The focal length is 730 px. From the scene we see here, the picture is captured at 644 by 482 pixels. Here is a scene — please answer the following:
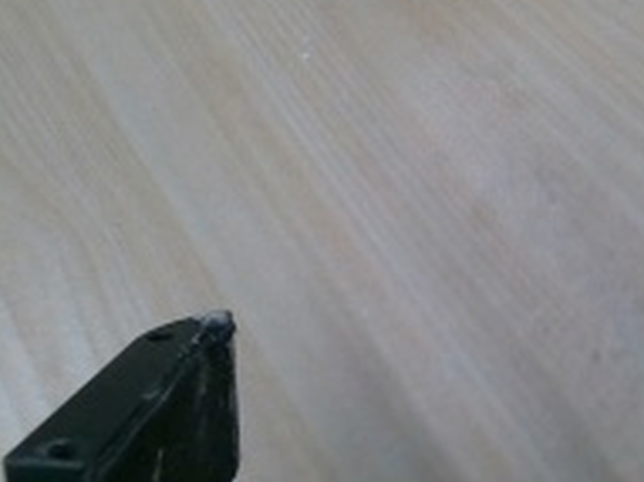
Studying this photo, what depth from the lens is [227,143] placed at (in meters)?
0.177

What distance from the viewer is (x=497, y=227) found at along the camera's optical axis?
0.509ft

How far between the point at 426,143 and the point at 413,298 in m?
0.038

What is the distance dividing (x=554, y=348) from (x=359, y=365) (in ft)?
0.130

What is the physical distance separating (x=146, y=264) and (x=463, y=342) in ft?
0.233

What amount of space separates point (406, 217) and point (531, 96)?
0.043 meters

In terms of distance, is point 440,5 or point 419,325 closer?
point 419,325

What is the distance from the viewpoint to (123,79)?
0.191m

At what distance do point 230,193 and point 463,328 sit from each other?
61 mm

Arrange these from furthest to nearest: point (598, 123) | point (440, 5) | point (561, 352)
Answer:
1. point (440, 5)
2. point (598, 123)
3. point (561, 352)

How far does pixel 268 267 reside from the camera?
0.161m

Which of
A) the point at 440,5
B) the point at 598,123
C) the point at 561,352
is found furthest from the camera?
the point at 440,5

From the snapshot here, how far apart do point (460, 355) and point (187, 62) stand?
3.96 inches

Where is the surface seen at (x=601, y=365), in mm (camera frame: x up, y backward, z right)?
(-25, -138, 56)

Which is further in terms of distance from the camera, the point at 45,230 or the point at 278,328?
the point at 45,230

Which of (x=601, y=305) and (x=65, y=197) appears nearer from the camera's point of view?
(x=601, y=305)

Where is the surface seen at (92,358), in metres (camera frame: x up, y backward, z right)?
(-0.025, -0.158, -0.047)

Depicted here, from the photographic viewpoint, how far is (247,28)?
192mm

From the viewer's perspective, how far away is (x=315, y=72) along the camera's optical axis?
0.598 feet

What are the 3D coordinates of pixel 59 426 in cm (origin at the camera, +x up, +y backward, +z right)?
(-1.7, -7.1, -2.4)

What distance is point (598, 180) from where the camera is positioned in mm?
156

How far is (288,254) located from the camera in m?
0.161

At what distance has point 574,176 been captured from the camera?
0.157m
